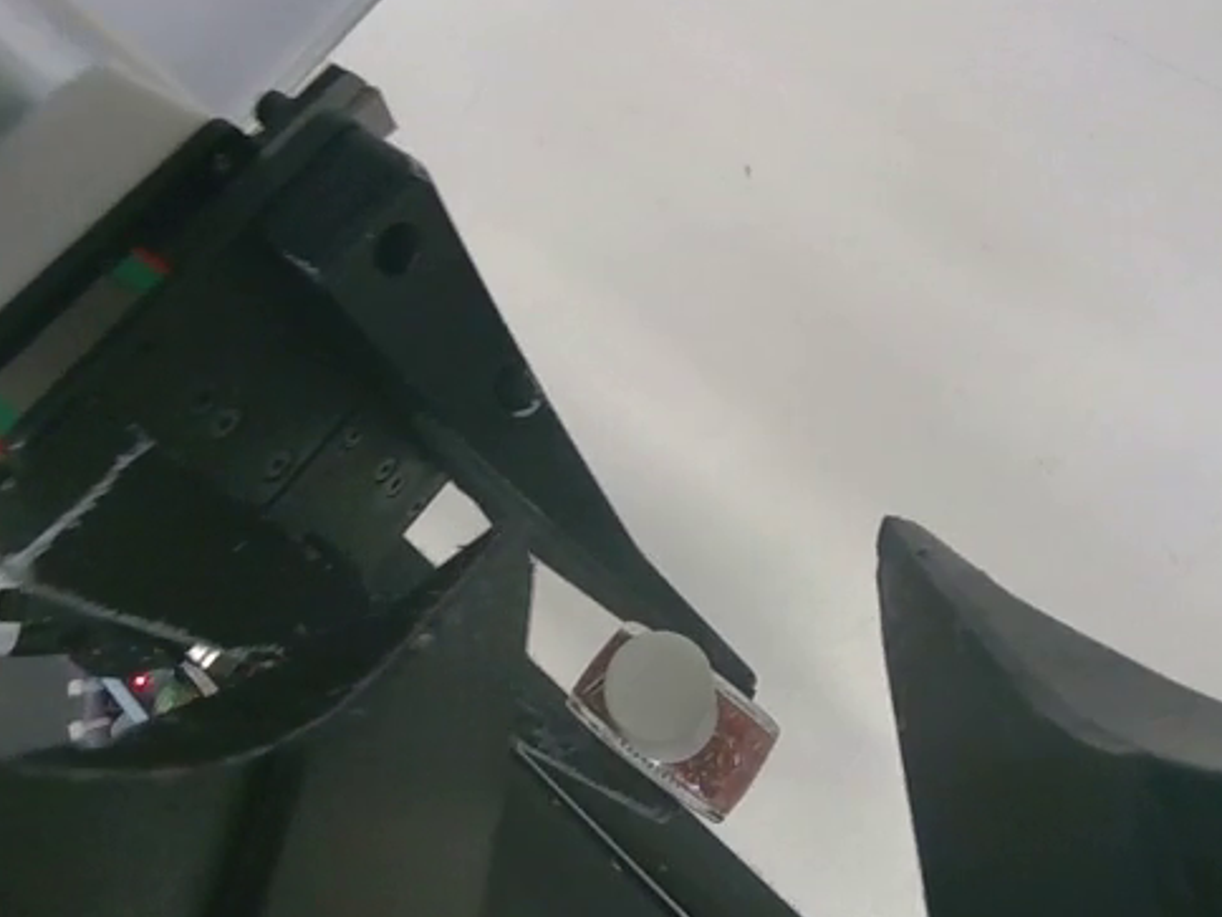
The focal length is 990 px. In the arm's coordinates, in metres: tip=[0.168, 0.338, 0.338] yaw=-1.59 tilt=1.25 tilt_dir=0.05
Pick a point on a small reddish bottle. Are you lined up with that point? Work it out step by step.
Small reddish bottle: at (650, 693)
Spot straight below the gripper: (859, 710)
Error right in the picture ≈ -0.013 m
Error up in the picture ≈ -0.020 m
Picture right, in the arm's axes = (cos(yaw), sin(yaw)) = (cos(-1.59), sin(-1.59)) = (-0.019, -1.000)
Picture up, in the arm's axes = (-sin(yaw), cos(yaw)) = (1.000, -0.019)
Move = error right * picture right + error up * picture up = -0.013 * (-0.019, -1.000) + (-0.020) * (1.000, -0.019) = (-0.020, 0.013) m
New position = tip + move = (0.168, 0.338) + (-0.020, 0.013) = (0.148, 0.351) m
Distance to move = sqrt((-0.020)^2 + 0.013^2) = 0.024 m
Lined up (within 0.02 m)? 0.024 >= 0.02, so no
